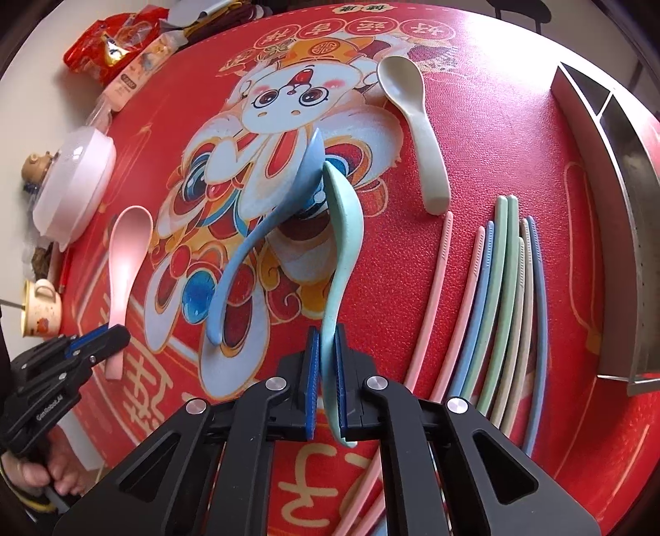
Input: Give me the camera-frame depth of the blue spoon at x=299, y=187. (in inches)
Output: Approx. 5.5 inches.
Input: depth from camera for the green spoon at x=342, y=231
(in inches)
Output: Approx. 4.6 inches.
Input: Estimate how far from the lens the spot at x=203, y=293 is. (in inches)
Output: Approx. 6.5 inches.
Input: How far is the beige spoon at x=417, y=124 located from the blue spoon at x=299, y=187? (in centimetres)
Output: Approx. 8.4 centimetres.
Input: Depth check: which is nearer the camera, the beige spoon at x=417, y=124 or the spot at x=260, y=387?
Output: The spot at x=260, y=387.
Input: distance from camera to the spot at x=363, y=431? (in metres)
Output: Approx. 0.062 metres.
